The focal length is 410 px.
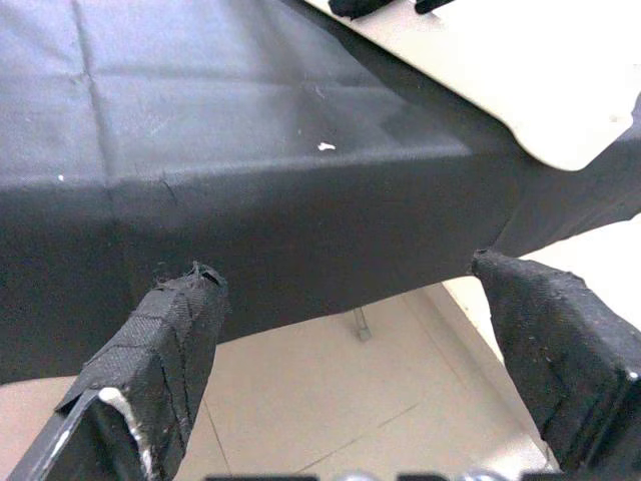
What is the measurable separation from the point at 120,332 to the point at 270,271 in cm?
12.7

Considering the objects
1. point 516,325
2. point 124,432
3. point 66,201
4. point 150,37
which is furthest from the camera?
point 150,37

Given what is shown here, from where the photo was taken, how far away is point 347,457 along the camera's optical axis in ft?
2.622

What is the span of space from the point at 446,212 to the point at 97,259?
177 mm

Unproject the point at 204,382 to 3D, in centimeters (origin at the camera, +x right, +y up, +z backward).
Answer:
(-2.5, -3.1, -8.8)

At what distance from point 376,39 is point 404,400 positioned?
840 millimetres

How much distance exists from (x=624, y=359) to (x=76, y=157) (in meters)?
0.159

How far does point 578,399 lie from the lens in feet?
0.226

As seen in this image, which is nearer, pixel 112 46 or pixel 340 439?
pixel 112 46

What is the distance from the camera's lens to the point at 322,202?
0.599 feet

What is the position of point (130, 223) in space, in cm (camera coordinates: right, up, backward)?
(-6.9, 0.6, -14.7)

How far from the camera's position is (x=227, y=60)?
0.194m

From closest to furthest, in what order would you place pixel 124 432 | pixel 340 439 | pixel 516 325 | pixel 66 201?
pixel 124 432, pixel 516 325, pixel 66 201, pixel 340 439

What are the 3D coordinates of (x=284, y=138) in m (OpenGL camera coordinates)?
(-0.017, 0.044, -0.177)

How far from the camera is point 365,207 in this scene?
0.650ft

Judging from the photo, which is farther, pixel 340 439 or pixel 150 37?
pixel 340 439

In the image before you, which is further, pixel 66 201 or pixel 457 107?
pixel 457 107

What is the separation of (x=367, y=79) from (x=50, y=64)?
0.486ft

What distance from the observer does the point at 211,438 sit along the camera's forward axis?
73.3 centimetres

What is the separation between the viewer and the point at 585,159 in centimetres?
24.4

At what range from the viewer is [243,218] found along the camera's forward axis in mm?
168

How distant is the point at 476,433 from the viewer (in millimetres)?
925
